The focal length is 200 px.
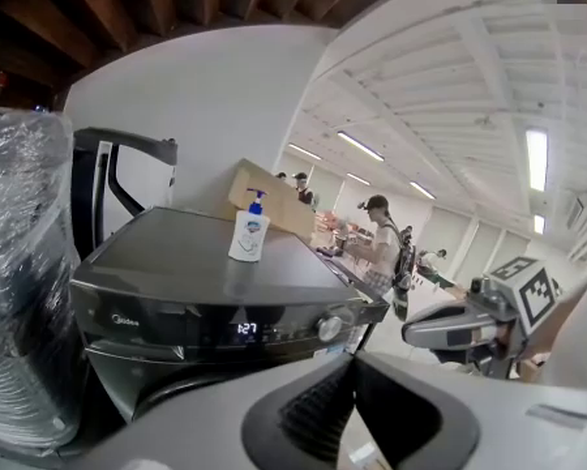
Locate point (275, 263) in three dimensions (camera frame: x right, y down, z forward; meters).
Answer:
(-0.048, 0.074, 0.532)

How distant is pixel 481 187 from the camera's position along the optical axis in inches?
108.62

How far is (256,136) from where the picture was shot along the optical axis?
1.608m

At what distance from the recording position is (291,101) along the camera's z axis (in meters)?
1.584

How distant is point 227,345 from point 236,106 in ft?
5.498

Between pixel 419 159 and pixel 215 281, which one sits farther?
pixel 419 159

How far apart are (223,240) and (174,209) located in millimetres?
305

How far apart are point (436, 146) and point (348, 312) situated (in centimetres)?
368.8

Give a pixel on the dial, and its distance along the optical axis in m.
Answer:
[331,327], 0.404 m

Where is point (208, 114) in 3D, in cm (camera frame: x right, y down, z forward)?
(-67.9, -90.4, 139.8)

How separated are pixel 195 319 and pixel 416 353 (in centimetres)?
257.7

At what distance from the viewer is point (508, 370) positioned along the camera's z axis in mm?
112

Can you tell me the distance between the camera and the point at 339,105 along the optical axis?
3119mm

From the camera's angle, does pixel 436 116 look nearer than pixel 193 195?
No

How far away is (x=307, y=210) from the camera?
130.3cm

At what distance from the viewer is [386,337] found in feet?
6.745

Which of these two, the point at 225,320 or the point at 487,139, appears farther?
the point at 487,139

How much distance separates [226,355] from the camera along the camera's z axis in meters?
0.338
